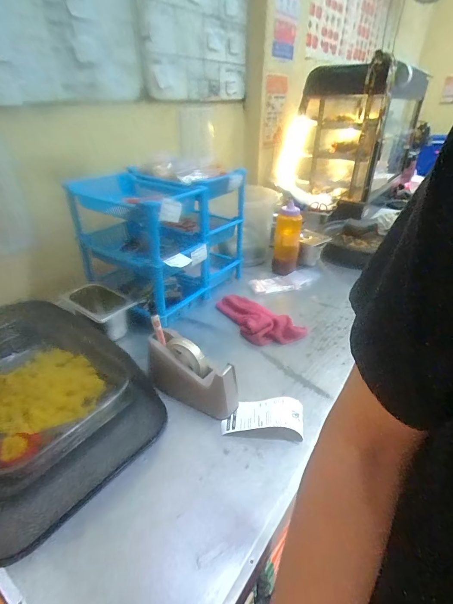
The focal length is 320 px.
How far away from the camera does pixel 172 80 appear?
113.0cm

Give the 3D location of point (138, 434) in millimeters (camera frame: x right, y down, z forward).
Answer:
(-155, 233, 569)

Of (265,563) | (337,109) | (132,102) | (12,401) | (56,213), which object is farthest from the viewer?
(337,109)

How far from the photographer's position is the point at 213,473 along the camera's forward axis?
51.6 centimetres

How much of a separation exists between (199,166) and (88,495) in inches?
53.58

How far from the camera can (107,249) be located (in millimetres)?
885

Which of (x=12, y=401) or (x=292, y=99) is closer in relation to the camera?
(x=12, y=401)

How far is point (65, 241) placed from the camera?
1.00m

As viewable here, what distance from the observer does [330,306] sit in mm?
941

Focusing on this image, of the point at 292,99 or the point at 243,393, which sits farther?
the point at 292,99

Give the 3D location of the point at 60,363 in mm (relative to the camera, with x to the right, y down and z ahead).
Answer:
(-360, 133, 698)

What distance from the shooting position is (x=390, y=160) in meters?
1.85

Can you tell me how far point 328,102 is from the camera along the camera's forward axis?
1375 millimetres

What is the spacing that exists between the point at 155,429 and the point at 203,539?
0.19 meters

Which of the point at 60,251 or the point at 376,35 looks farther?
the point at 376,35

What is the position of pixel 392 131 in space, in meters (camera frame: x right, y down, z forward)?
(0.882, -0.907, 1.713)

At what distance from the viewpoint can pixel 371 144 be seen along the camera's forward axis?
132.2 cm

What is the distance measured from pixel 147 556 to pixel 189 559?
5.5 centimetres

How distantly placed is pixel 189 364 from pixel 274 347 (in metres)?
0.25

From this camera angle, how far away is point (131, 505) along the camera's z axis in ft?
1.55

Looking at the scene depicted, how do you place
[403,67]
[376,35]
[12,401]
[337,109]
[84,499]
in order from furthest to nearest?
[376,35]
[337,109]
[403,67]
[12,401]
[84,499]

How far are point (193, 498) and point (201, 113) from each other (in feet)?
4.37

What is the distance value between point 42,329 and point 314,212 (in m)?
1.13
